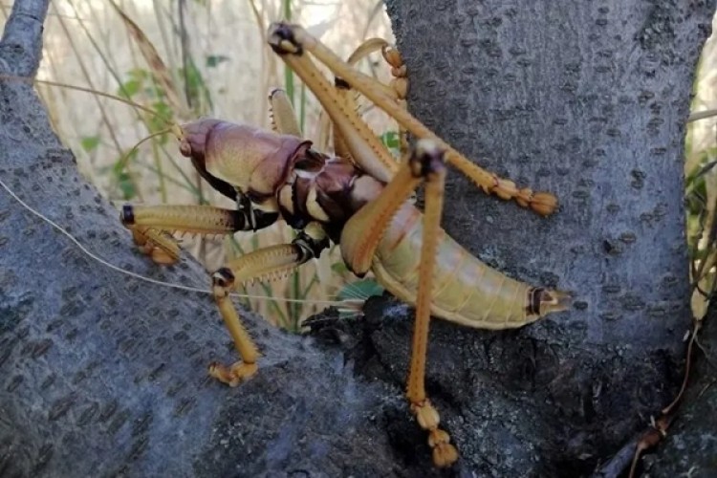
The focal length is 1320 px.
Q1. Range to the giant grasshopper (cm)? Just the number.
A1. 21.9

